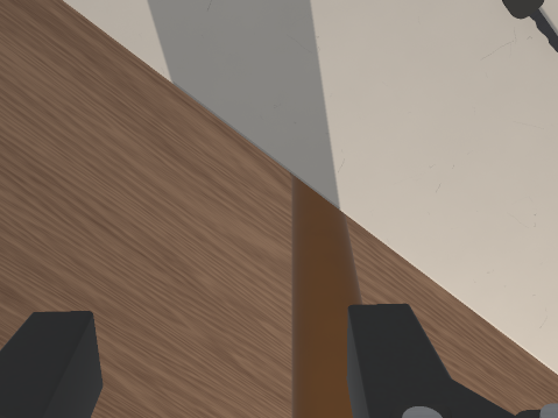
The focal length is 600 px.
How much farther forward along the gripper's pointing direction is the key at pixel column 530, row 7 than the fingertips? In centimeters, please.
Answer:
27.7
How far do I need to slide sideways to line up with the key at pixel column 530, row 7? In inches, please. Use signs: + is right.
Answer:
6.1
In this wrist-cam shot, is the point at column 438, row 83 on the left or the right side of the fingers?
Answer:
right
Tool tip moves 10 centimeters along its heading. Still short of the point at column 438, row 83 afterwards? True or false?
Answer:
true
